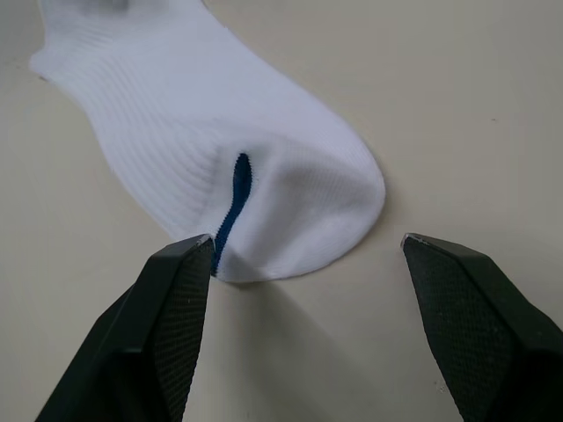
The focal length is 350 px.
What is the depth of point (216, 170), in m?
0.119
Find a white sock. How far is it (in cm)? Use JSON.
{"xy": [319, 195], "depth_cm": 11.0}
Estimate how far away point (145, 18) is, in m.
0.197
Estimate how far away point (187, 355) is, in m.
0.074
